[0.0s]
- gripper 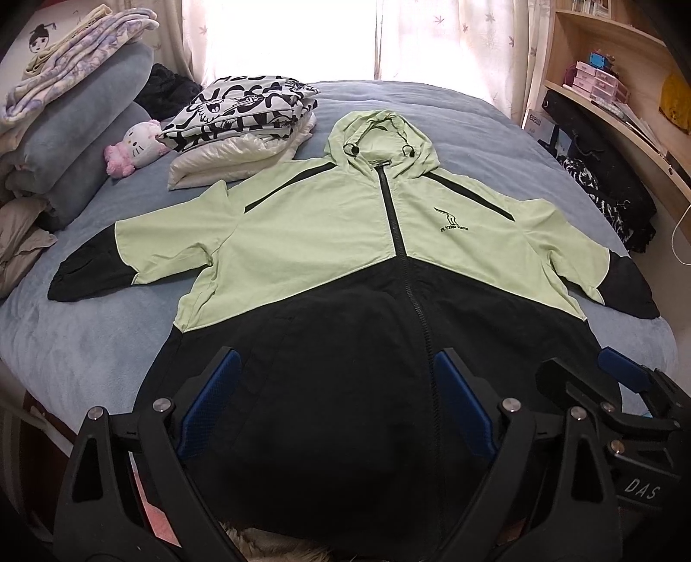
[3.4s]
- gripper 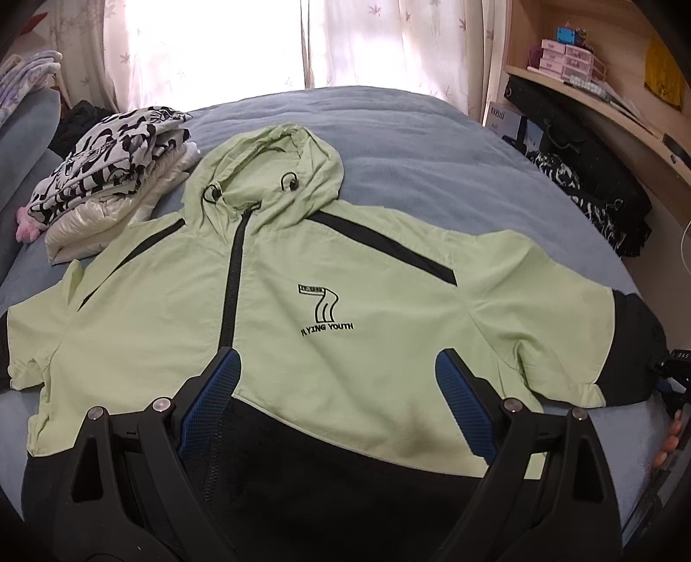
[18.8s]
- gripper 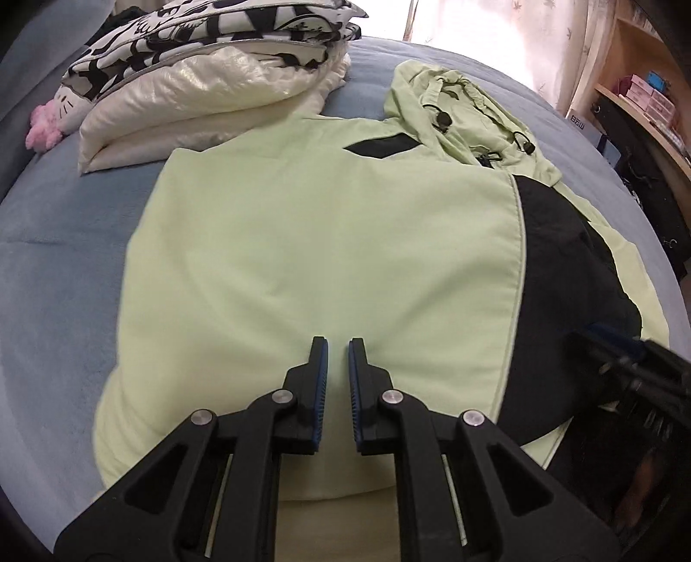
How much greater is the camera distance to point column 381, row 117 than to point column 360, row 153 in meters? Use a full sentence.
Point column 381, row 117 is more remote from the camera than point column 360, row 153 by 0.075 metres.
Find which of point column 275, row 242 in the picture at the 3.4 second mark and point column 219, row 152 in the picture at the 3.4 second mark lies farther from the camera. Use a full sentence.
Ranking point column 275, row 242 in the picture at the 3.4 second mark and point column 219, row 152 in the picture at the 3.4 second mark by depth, the farther comes out as point column 219, row 152 in the picture at the 3.4 second mark.
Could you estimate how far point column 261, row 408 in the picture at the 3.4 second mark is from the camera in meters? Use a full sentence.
The distance between the camera and point column 261, row 408 in the picture at the 3.4 second mark comes out to 0.202 metres.
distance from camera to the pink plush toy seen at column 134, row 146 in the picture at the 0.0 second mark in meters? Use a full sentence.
The depth of the pink plush toy seen at column 134, row 146 in the picture at the 0.0 second mark is 0.575 metres.
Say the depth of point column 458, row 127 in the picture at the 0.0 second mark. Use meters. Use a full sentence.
The camera sees point column 458, row 127 in the picture at the 0.0 second mark at a depth of 0.726 metres.
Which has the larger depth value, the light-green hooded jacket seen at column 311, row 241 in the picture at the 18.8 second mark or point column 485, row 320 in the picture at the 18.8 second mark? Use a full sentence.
Of the light-green hooded jacket seen at column 311, row 241 in the picture at the 18.8 second mark and point column 485, row 320 in the picture at the 18.8 second mark, the camera is farther from the light-green hooded jacket seen at column 311, row 241 in the picture at the 18.8 second mark.
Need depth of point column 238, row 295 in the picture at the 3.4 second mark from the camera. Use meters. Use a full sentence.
The scene depth at point column 238, row 295 in the picture at the 3.4 second mark is 0.282 metres.
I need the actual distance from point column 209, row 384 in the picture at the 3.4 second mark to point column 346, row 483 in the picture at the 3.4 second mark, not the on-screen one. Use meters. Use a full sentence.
Point column 209, row 384 in the picture at the 3.4 second mark and point column 346, row 483 in the picture at the 3.4 second mark sit about 0.153 metres from each other.
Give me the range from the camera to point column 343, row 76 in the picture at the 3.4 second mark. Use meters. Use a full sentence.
The distance between the lens and point column 343, row 76 in the picture at the 3.4 second mark is 1.086 metres.
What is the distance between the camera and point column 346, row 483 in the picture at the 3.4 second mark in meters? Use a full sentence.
From the lens, point column 346, row 483 in the picture at the 3.4 second mark is about 0.161 metres away.
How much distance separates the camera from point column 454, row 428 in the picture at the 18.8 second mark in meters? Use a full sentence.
Along the camera's viewing axis, point column 454, row 428 in the picture at the 18.8 second mark is 0.067 metres out.
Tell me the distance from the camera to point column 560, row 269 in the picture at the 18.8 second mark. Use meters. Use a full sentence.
From the look of it, point column 560, row 269 in the picture at the 18.8 second mark is 0.146 metres from the camera.
